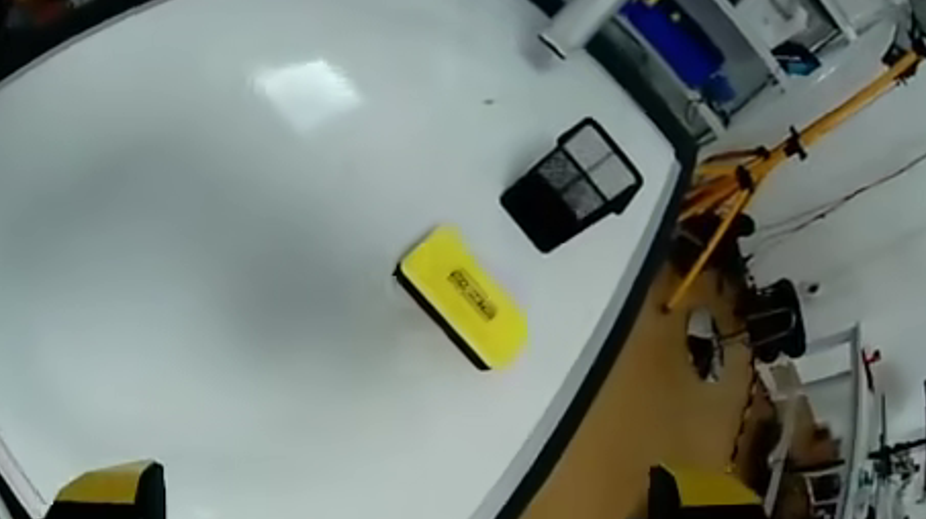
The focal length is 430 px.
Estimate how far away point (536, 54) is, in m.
0.531
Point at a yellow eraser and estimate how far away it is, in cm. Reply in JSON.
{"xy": [440, 274], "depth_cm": 31.5}
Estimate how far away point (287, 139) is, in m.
0.336
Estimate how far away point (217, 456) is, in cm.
23.9
